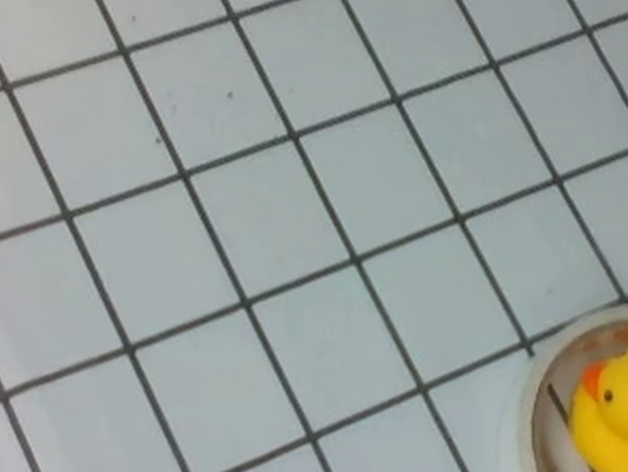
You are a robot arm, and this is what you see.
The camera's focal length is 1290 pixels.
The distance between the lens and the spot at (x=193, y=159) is 42.9 centimeters.
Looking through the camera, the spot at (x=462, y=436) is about 40.9 centimeters away.
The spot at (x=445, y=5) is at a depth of 46.8 centimeters.
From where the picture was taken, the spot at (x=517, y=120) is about 45.6 centimeters away.
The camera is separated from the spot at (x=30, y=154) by 41.9 centimeters.
